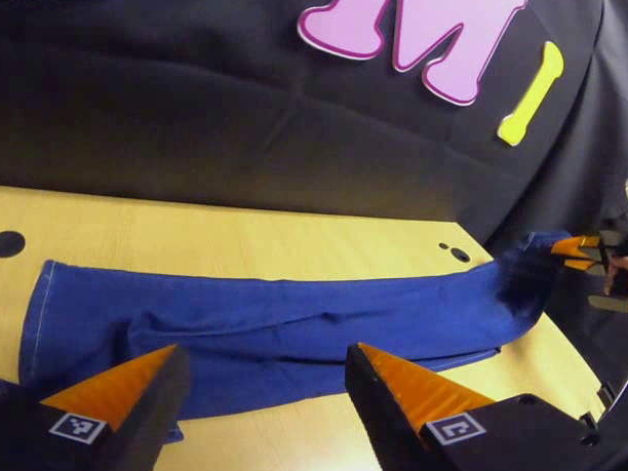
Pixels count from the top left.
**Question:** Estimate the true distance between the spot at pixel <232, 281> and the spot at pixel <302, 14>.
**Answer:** 35.5 cm

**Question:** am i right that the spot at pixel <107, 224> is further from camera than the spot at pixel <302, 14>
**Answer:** yes

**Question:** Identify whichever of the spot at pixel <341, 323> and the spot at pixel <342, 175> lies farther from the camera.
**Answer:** the spot at pixel <342, 175>

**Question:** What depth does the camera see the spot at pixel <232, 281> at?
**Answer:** 39.2 cm

